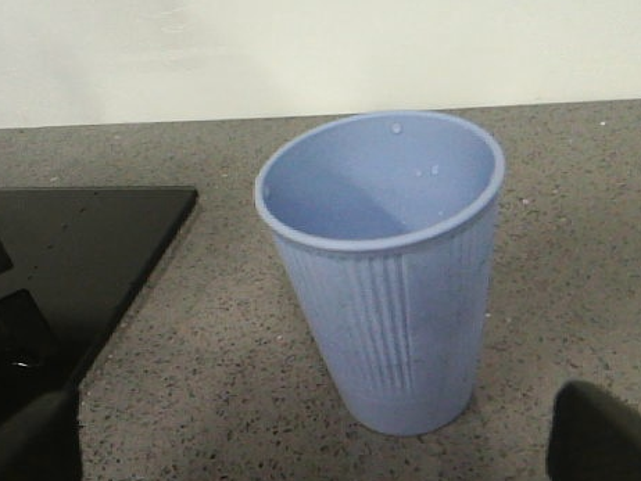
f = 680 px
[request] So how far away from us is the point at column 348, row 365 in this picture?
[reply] The point at column 348, row 365 sits 23.7 centimeters from the camera.
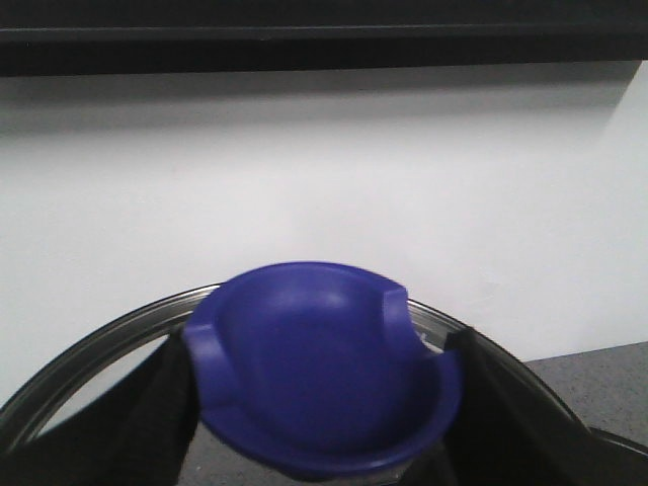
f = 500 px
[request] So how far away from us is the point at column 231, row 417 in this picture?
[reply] The point at column 231, row 417 sits 9.5 centimeters from the camera.
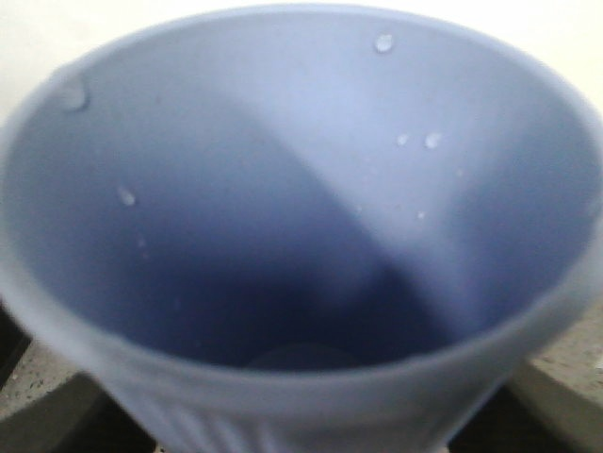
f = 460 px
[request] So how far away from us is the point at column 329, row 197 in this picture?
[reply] The point at column 329, row 197 sits 12.3 centimeters from the camera.
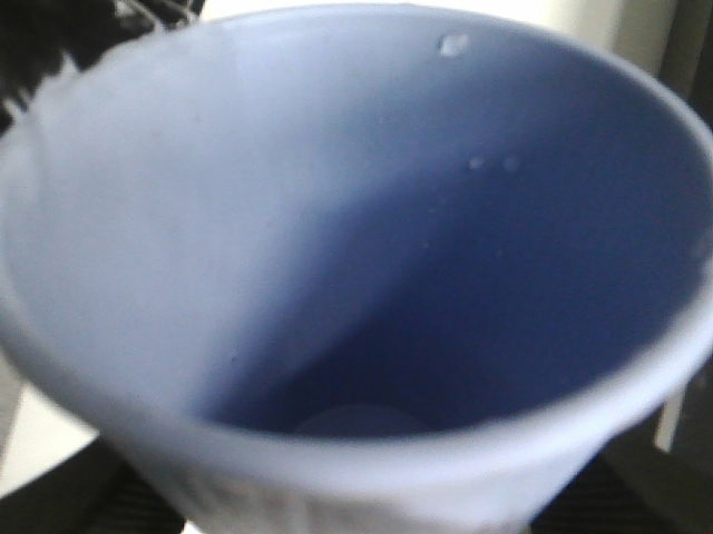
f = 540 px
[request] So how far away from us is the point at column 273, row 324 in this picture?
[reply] The point at column 273, row 324 sits 12.9 centimeters from the camera.
